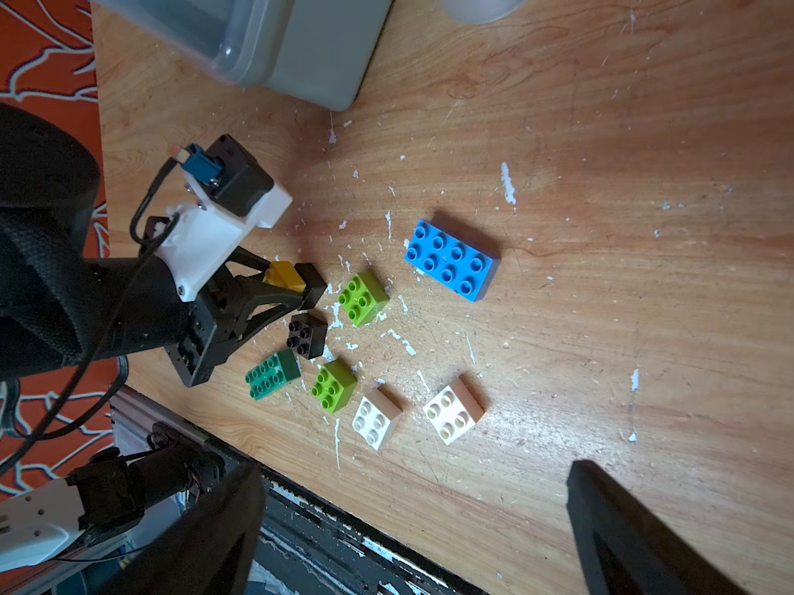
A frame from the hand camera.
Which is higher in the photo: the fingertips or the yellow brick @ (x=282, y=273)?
the yellow brick @ (x=282, y=273)

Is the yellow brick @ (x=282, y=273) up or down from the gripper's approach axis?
down

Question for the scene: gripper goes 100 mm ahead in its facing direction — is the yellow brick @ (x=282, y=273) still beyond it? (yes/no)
yes

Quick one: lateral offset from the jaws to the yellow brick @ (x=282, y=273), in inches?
5.0 in to the left

